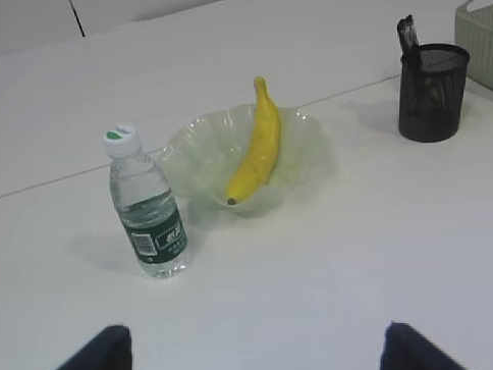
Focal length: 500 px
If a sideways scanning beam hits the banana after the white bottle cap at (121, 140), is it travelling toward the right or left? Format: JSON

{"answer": "right"}

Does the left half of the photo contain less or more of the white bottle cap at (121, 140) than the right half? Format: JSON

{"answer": "more"}

